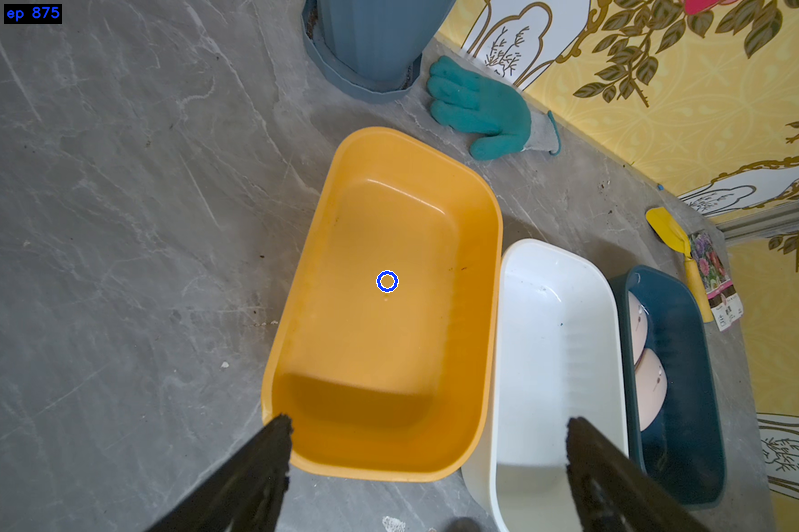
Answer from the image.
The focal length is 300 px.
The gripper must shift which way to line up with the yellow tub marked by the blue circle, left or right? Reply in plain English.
Looks like left.
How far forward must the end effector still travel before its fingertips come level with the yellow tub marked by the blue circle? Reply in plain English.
Around 0.191 m forward.
